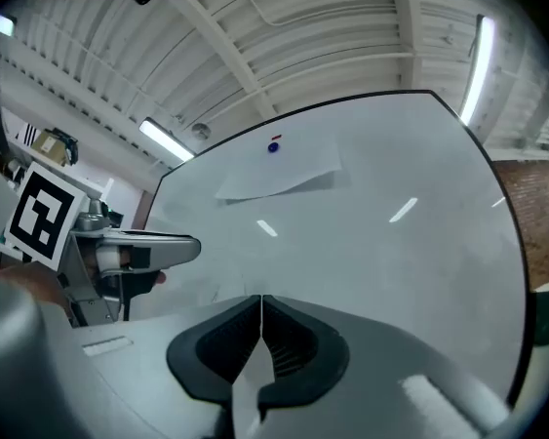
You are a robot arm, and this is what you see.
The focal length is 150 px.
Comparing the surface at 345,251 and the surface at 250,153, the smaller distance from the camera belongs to the surface at 345,251.
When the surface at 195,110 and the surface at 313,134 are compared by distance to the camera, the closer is the surface at 313,134.
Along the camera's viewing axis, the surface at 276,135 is 37.8 cm out.
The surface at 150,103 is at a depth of 107.9 cm.
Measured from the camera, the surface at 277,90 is 118.3 cm away.
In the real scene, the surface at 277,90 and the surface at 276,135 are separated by 131.0 cm, point to point.
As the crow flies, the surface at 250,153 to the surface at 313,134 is 17.6 cm.
